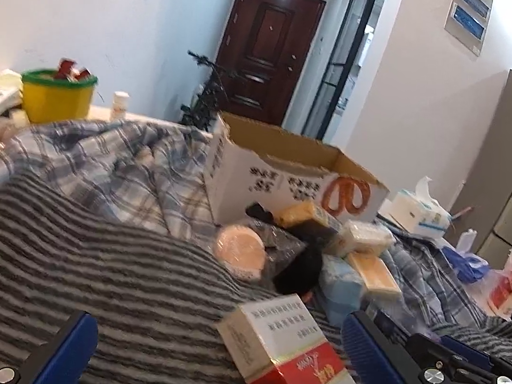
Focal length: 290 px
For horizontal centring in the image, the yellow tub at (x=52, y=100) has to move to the right.
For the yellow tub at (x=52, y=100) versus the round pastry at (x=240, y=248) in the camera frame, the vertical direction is up.
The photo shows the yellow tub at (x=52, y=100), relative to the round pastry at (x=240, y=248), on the left.
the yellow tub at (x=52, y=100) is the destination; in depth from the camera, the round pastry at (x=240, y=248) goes farther
